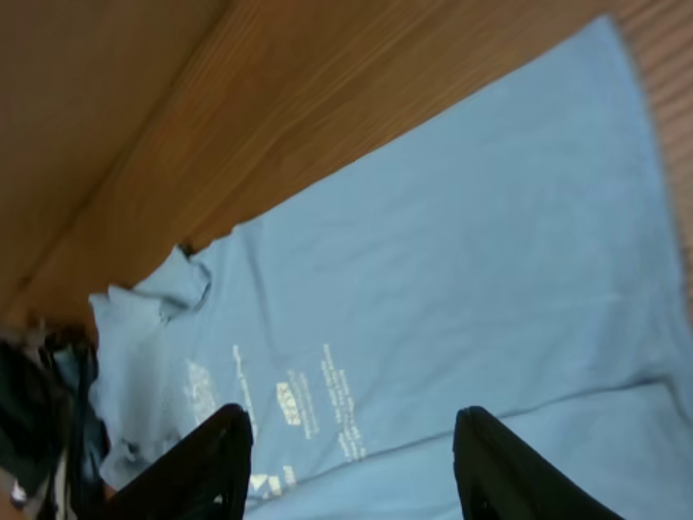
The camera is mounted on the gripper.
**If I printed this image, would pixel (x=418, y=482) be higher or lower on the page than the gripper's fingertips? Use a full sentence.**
Pixel (x=418, y=482) is lower in the image.

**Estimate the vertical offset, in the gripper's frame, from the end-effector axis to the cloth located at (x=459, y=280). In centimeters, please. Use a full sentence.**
In the gripper's own frame, the vertical correction needed to align with the cloth located at (x=459, y=280) is 7.8 centimeters down.

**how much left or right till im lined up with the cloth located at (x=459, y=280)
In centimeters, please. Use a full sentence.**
Taken left-right from the claw, the cloth located at (x=459, y=280) is located 7.4 centimeters to the right.

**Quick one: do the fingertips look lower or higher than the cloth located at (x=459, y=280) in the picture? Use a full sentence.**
In the picture, the fingertips appear lower than the cloth located at (x=459, y=280).

